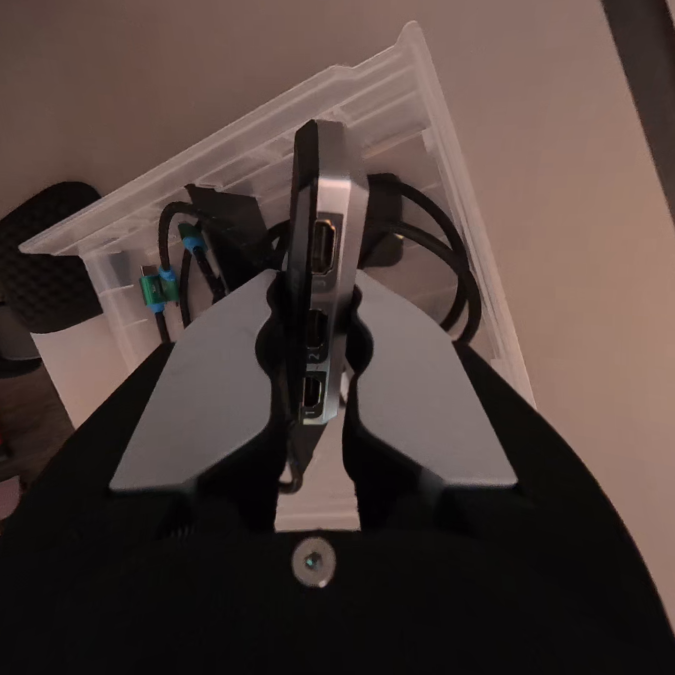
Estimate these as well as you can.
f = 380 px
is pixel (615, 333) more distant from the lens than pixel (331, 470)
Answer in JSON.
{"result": false}
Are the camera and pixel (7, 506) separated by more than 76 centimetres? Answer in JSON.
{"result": true}
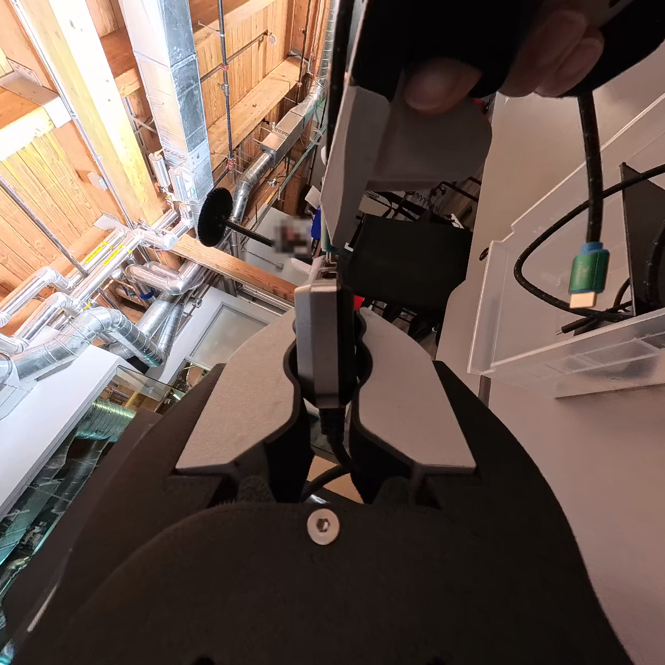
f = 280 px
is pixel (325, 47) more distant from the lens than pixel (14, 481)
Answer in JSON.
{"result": true}
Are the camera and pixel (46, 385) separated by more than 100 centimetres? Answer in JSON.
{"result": true}
